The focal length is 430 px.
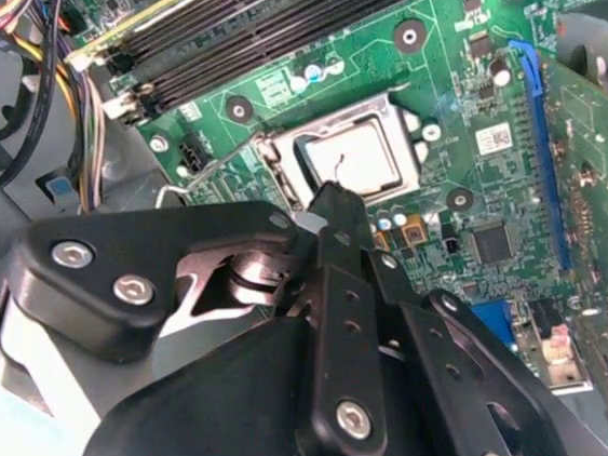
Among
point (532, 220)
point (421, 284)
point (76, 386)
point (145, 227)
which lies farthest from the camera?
point (421, 284)

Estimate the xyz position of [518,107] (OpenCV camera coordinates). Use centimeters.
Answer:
(8.6, -4.8, 17.0)

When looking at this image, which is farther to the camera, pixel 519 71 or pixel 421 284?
pixel 421 284

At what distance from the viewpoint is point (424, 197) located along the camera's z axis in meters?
0.20

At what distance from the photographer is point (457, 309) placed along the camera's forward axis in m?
0.12

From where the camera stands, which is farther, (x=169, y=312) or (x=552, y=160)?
(x=552, y=160)

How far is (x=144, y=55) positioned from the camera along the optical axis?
174mm

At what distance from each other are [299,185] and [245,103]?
0.140 ft

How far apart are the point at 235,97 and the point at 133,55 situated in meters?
0.04

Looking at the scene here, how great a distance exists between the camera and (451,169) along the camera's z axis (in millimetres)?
189

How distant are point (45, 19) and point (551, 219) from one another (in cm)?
22.8

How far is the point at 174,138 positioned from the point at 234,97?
0.126 feet

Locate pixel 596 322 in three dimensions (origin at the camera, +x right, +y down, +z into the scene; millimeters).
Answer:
(124, 40, 177)

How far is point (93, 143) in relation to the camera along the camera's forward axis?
19.9 cm

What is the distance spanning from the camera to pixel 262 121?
7.48 inches

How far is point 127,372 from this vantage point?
71mm

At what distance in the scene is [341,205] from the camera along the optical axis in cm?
14.9

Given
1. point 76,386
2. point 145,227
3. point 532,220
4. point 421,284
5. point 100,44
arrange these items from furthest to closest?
point 421,284 → point 532,220 → point 100,44 → point 145,227 → point 76,386

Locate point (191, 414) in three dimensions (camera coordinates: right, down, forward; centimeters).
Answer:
(-1.6, 2.7, 6.0)

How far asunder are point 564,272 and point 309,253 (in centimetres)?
16.0

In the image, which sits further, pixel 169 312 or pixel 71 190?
pixel 71 190

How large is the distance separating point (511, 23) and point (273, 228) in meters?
0.12

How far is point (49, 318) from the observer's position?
70 millimetres
